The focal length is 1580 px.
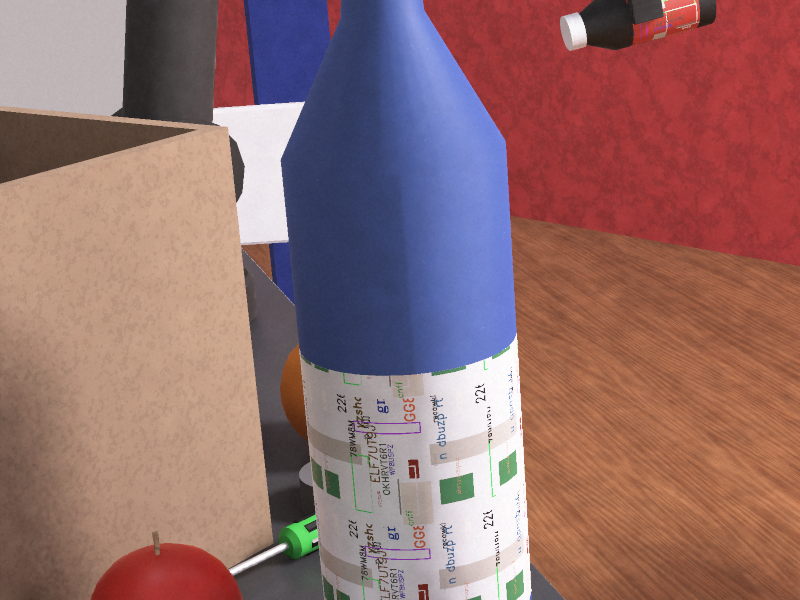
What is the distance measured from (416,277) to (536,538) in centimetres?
228.0

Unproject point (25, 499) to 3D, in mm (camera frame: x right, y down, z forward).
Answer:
(-164, 87, 693)

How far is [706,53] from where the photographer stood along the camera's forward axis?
4298mm

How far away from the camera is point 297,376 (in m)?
0.905

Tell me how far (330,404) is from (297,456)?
12.69 inches

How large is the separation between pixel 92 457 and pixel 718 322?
128.90 inches

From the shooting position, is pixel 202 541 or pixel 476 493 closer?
pixel 476 493

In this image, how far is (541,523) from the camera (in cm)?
287.0

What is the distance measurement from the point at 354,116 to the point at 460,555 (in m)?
0.178

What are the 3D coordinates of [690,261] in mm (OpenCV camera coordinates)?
(803, -106, 4374)

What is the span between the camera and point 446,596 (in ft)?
2.057

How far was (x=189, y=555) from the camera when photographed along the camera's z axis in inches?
26.73

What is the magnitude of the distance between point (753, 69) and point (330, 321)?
3776mm

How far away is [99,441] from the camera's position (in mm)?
722

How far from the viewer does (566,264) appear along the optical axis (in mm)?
4437

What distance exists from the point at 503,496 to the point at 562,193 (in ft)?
13.877

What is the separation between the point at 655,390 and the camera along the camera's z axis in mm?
3459

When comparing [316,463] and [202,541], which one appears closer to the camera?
[316,463]

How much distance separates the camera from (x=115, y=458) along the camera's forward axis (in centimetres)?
73.1

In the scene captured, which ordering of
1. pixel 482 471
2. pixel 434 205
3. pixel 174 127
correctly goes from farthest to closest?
pixel 174 127 > pixel 482 471 > pixel 434 205

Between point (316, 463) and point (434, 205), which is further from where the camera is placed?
point (316, 463)

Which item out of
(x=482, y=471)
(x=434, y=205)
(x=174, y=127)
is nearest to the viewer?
(x=434, y=205)

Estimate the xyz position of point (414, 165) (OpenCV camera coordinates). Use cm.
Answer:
(0.5, -4.9, 57.6)
